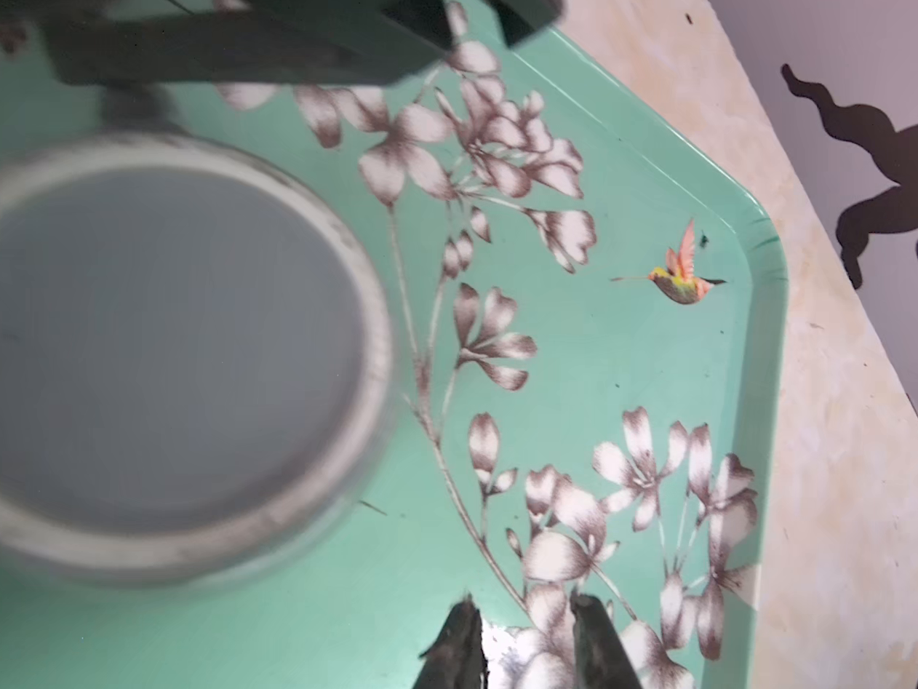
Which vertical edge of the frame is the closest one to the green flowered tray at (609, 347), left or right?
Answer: right
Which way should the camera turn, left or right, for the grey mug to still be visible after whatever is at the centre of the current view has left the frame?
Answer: left
